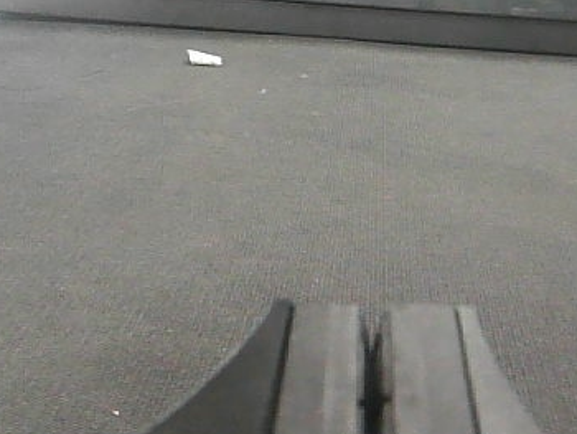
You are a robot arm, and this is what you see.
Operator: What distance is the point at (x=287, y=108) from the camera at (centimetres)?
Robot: around 68.9 cm
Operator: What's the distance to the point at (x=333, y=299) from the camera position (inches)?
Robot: around 16.1 in
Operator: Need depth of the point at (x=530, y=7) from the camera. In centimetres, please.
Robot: around 89.0 cm
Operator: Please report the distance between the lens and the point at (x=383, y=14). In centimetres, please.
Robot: around 91.0 cm
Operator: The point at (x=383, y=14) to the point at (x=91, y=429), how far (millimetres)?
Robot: around 692 mm
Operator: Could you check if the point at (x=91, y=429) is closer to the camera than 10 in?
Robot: nope
